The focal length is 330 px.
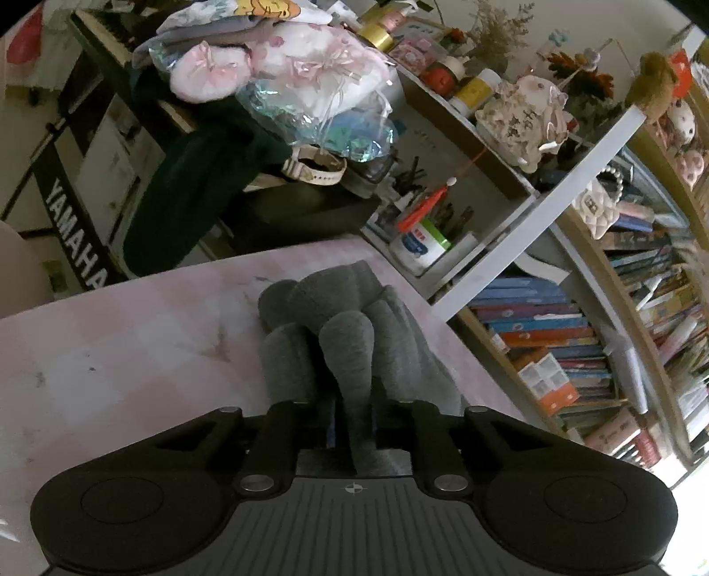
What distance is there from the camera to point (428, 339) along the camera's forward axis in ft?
1.463

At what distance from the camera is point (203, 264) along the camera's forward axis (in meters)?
0.195

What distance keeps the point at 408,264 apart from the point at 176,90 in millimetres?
508

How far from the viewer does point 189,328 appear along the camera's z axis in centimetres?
15.2

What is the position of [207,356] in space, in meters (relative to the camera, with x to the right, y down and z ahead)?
(-0.073, 0.025, 0.150)

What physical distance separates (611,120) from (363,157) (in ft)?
1.784

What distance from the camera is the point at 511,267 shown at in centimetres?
63.8

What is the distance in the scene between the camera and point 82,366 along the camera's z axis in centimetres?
9.3

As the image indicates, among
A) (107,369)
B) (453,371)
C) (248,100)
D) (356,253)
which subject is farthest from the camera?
(356,253)

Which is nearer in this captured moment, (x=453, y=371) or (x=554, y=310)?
(x=453, y=371)

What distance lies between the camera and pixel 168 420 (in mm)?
111

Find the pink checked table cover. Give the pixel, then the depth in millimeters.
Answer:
[133, 355], 117 millimeters

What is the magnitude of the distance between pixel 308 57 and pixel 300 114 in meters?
0.092

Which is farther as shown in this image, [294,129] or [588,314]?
[588,314]

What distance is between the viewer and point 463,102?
53.5 centimetres

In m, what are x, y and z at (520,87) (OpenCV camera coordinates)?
(0.302, -0.400, 0.452)

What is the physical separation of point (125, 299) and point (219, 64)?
0.286 meters

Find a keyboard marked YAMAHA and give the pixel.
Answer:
[75,239]

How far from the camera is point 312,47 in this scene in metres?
0.310

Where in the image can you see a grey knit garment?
(341, 328)
